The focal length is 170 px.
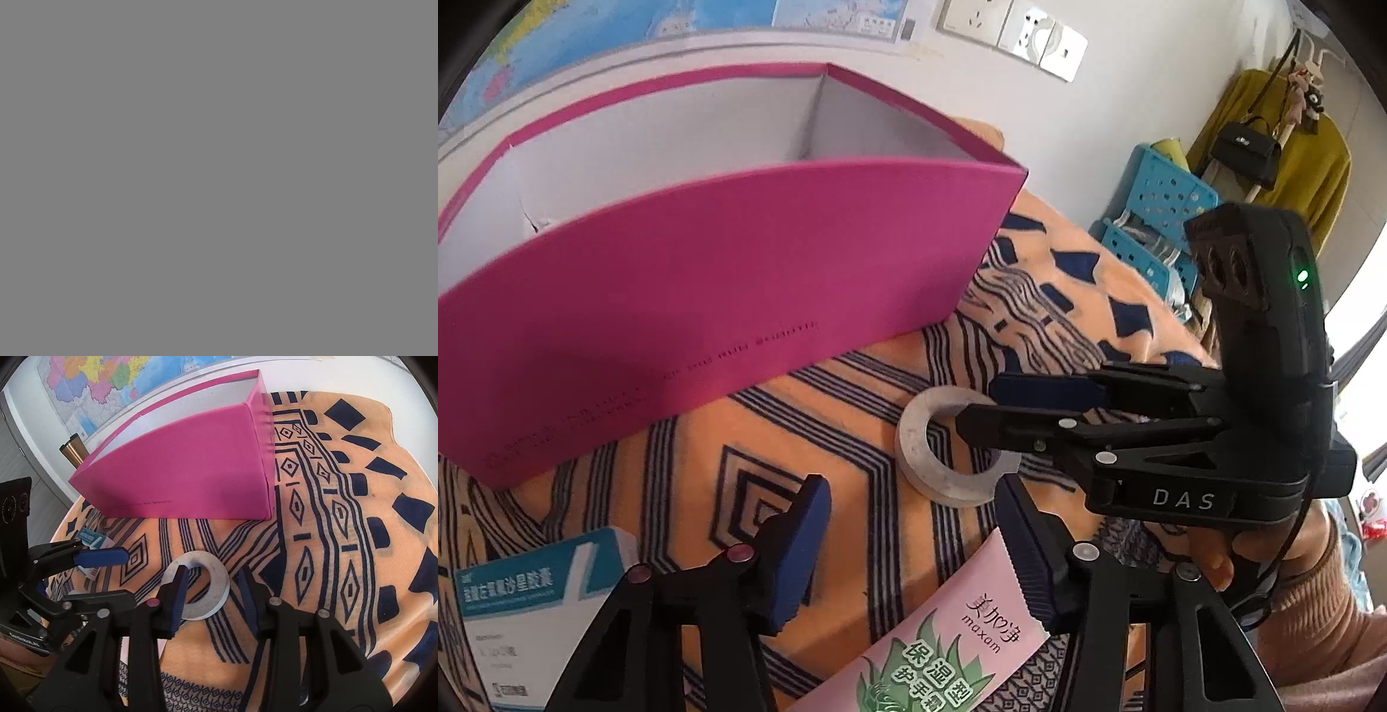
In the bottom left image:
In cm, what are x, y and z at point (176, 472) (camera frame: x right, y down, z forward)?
(-2.8, -4.4, 12.8)

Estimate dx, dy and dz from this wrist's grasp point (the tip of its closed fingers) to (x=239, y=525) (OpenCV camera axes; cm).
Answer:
(2.4, -3.9, 2.7)

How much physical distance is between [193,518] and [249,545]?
74 mm

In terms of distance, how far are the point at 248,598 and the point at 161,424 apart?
1.296 ft

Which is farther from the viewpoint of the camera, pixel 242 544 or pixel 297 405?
pixel 297 405

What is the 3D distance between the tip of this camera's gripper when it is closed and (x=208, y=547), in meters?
0.031

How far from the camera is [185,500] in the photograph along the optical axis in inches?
6.27

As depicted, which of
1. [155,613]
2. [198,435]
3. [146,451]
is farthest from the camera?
[146,451]

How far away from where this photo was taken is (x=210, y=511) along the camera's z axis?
0.163 m

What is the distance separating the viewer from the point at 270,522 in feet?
0.476

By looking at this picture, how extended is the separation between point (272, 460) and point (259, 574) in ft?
0.386

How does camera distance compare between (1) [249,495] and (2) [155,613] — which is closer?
(2) [155,613]

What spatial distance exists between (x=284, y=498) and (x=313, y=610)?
4.27 inches

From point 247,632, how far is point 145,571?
4.65 inches

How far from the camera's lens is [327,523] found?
0.120 metres

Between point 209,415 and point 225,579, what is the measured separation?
0.109m

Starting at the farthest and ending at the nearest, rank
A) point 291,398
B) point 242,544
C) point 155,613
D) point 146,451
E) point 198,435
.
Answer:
point 291,398 > point 242,544 > point 146,451 > point 198,435 > point 155,613

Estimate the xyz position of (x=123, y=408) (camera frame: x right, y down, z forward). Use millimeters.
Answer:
(-262, -352, 350)

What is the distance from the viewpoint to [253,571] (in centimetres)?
12.4

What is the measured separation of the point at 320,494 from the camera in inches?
5.50

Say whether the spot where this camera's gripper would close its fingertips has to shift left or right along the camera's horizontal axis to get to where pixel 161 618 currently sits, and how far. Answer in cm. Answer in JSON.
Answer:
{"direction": "left", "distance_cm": 2.5}

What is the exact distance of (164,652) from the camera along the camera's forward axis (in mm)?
105

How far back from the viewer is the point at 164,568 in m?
0.159

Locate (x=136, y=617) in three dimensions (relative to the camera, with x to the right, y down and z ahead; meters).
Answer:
(-0.034, 0.041, 0.063)

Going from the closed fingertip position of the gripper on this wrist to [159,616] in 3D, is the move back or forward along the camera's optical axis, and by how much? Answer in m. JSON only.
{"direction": "back", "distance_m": 0.059}

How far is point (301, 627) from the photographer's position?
0.199 feet

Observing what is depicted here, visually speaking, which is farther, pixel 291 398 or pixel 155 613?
pixel 291 398
